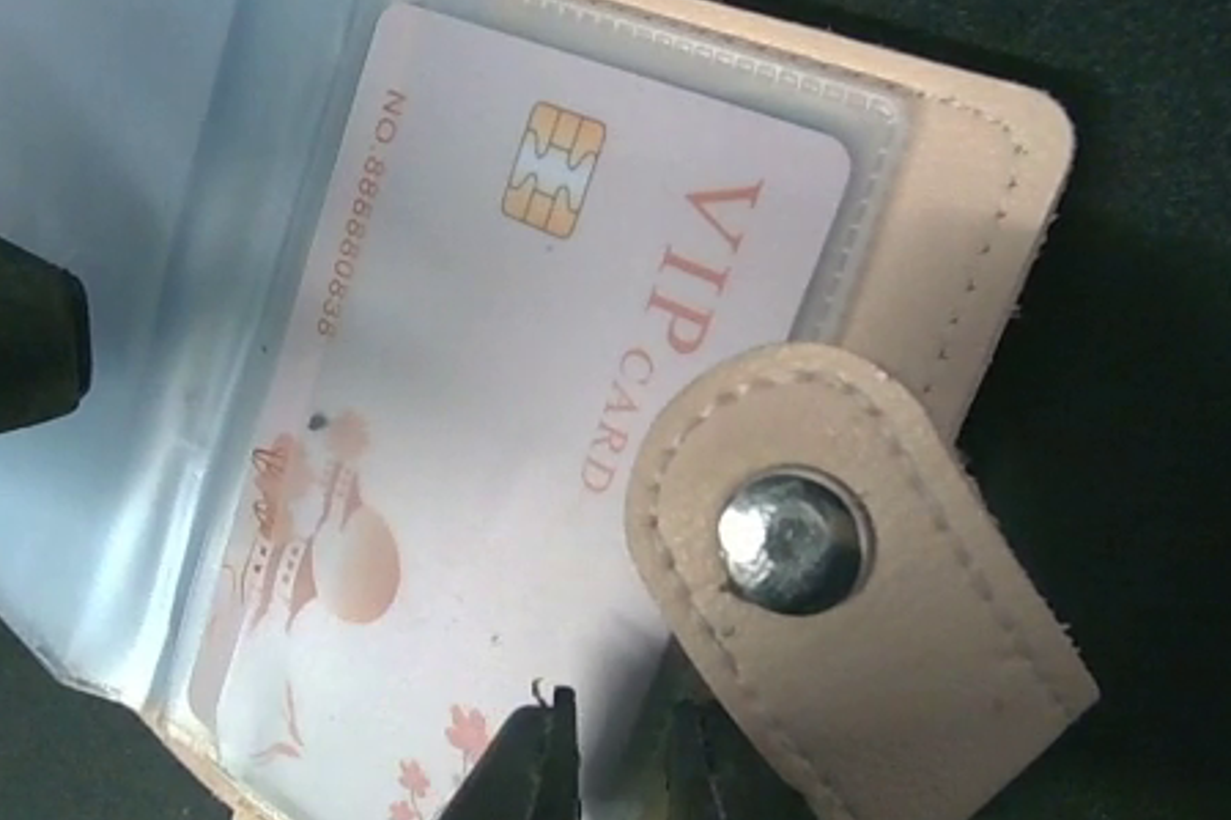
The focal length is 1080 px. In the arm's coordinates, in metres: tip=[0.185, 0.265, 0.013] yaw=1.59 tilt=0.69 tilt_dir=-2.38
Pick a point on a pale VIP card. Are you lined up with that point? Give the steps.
Pale VIP card: at (555, 234)
Spot straight below the gripper: (648, 748)
Error right in the picture ≈ -0.008 m
Error up in the picture ≈ 0.048 m
Picture right, in the arm's axes = (cos(yaw), sin(yaw)) = (cos(1.59), sin(1.59)) = (-0.019, 1.000)
Picture up, in the arm's axes = (-sin(yaw), cos(yaw)) = (-1.000, -0.019)
Move = error right × picture right + error up × picture up = -0.008 × (-0.019, 1.000) + 0.048 × (-1.000, -0.019) = (-0.048, -0.009) m
Goal = tip + move = (0.185, 0.265) + (-0.048, -0.009) = (0.137, 0.256) m
Distance to move = √((-0.048)² + (-0.009)²) = 0.049 m
Lined up (within 0.02 m)? 0.049 ≥ 0.02, so no
